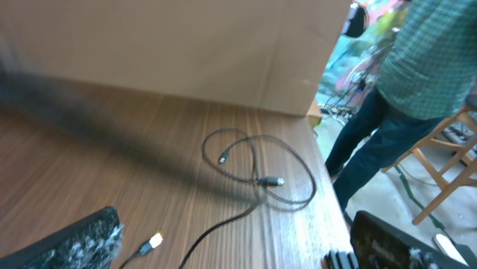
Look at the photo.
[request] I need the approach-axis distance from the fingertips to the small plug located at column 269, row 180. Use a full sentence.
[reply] Projected onto the approach axis, the distance from the fingertips to the small plug located at column 269, row 180 comes to 322 mm.
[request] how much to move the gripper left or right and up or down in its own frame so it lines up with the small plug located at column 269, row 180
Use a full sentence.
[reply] To center the small plug located at column 269, row 180 on the tool axis, the gripper moves 60 mm to the right and 221 mm down.
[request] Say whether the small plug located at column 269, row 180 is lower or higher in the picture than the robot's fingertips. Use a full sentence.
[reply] In the picture, the small plug located at column 269, row 180 appears higher than the robot's fingertips.
